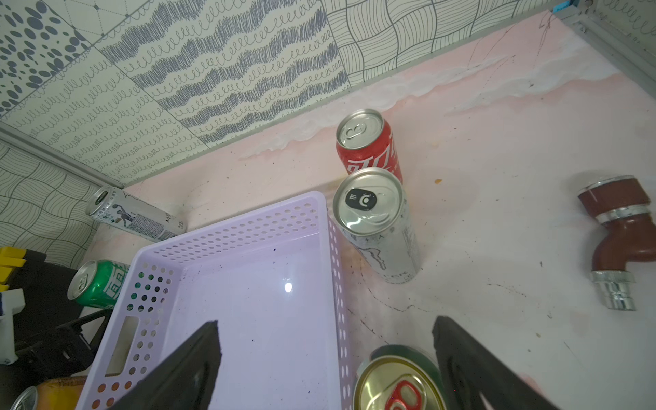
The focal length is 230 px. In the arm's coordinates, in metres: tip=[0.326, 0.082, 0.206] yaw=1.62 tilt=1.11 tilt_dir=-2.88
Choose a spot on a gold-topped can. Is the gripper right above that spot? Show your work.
Gold-topped can: pixel (399, 380)
Going straight down, the gripper lands at: (373, 347)
Offset right in the image ≈ 0.015 m
Offset up in the image ≈ -0.017 m
Image right, in the arm's axes = (cos(yaw), sin(yaw)) = (cos(1.62), sin(1.62)) = (-0.049, 0.999)
Image up, in the arm's axes = (-sin(yaw), cos(yaw)) = (-0.999, -0.049)
Move = offset right * image right + offset up * image up = 0.015 * (-0.049, 0.999) + (-0.017) * (-0.999, -0.049) = (0.016, 0.016) m
Target = tip + move = (0.326, 0.082) + (0.016, 0.016) = (0.342, 0.098) m
Distance to move = sqrt(0.016^2 + 0.016^2) = 0.023 m
Lined up (within 0.02 m)? 0.023 >= 0.02, so no
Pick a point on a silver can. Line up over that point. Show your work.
Silver can: pixel (370, 201)
Going straight down, the gripper lands at: (373, 347)
Offset right in the image ≈ 0.016 m
Offset up in the image ≈ 0.085 m
Image right, in the arm's axes = (cos(yaw), sin(yaw)) = (cos(1.62), sin(1.62)) = (-0.049, 0.999)
Image up, in the arm's axes = (-sin(yaw), cos(yaw)) = (-0.999, -0.049)
Move = offset right * image right + offset up * image up = 0.016 * (-0.049, 0.999) + 0.085 * (-0.999, -0.049) = (-0.086, 0.012) m
Target = tip + move = (0.326, 0.082) + (-0.086, 0.012) = (0.240, 0.094) m
Distance to move = sqrt((-0.086)^2 + 0.012^2) = 0.087 m
Lined up before the move (within 0.02 m)? 0.087 >= 0.02, so no
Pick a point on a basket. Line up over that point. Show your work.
Basket: pixel (251, 272)
Going straight down, the gripper lands at: (373, 347)
Offset right in the image ≈ -0.207 m
Offset up in the image ≈ 0.106 m
Image right, in the arm's axes = (cos(yaw), sin(yaw)) = (cos(1.62), sin(1.62)) = (-0.049, 0.999)
Image up, in the arm's axes = (-sin(yaw), cos(yaw)) = (-0.999, -0.049)
Move = offset right * image right + offset up * image up = -0.207 * (-0.049, 0.999) + 0.106 * (-0.999, -0.049) = (-0.096, -0.212) m
Target = tip + move = (0.326, 0.082) + (-0.096, -0.212) = (0.230, -0.130) m
Distance to move = sqrt((-0.096)^2 + (-0.212)^2) = 0.233 m
Lined up before the move (within 0.02 m)? 0.233 >= 0.02, so no
